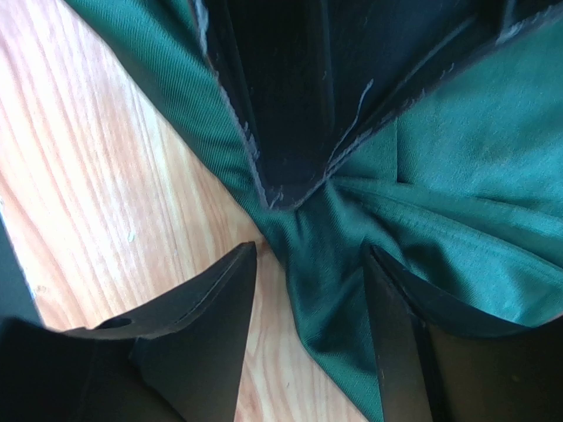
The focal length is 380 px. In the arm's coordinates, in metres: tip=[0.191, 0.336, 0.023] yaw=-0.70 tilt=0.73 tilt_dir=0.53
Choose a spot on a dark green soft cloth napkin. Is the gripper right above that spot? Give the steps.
Dark green soft cloth napkin: pixel (488, 189)
Where the gripper would land: (305, 249)
Error right in the image ≈ 0.088 m
Error up in the image ≈ 0.020 m
Image right, in the arm's axes = (cos(yaw), sin(yaw)) = (cos(-0.70), sin(-0.70)) = (0.765, -0.644)
Image up, in the arm's axes = (-sin(yaw), cos(yaw)) = (0.644, 0.765)
Move = error right * image right + error up * image up = 0.088 * (0.765, -0.644) + 0.020 * (0.644, 0.765) = (0.080, -0.041) m
Goal = tip + move = (0.191, 0.336) + (0.080, -0.041) = (0.271, 0.295) m
Length of the move = sqrt(0.080^2 + (-0.041)^2) = 0.090 m
Lined up (within 0.02 m)? 0.090 >= 0.02, so no
